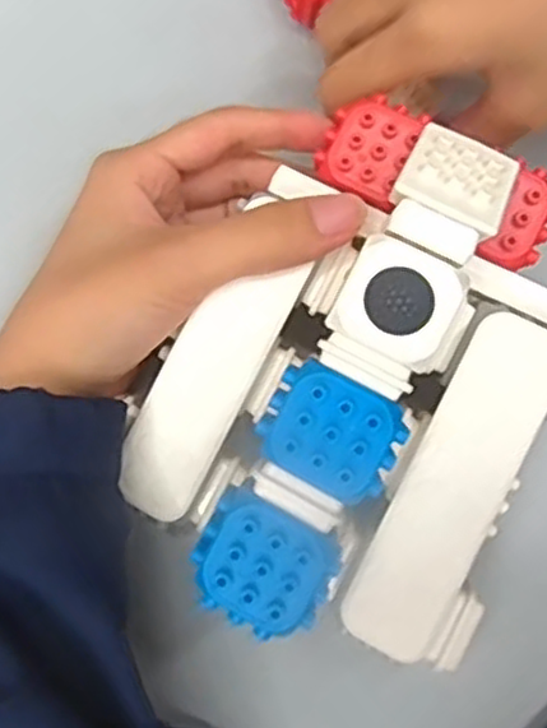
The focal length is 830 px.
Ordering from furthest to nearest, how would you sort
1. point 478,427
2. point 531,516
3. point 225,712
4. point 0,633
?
1. point 531,516
2. point 225,712
3. point 478,427
4. point 0,633

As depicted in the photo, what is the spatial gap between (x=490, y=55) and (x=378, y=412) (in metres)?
0.121

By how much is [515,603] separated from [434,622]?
2.15 inches

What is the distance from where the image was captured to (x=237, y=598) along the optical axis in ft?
0.769

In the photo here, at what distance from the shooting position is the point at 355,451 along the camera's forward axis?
0.755 ft

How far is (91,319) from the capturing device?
0.248 m

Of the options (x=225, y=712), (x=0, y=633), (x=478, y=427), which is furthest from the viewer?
(x=225, y=712)

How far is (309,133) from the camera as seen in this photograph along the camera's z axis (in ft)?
0.953

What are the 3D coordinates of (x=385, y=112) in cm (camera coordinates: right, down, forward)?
(3.6, -8.2, 26.7)

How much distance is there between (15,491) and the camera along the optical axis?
0.234 m

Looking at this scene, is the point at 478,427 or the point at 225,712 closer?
the point at 478,427

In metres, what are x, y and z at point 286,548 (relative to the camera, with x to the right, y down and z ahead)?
(0.002, 0.048, 0.235)

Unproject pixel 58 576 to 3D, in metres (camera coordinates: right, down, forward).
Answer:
(-0.059, 0.057, 0.232)

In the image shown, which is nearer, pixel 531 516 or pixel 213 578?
pixel 213 578

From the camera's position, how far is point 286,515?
0.775 feet

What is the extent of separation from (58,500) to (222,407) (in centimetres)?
6.2

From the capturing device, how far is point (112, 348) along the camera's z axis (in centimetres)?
25.3

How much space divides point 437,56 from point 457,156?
4.2 cm

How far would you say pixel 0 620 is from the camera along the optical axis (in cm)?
23.1

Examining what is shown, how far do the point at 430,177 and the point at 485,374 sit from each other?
6.5 centimetres

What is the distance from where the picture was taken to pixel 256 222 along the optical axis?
0.815 feet
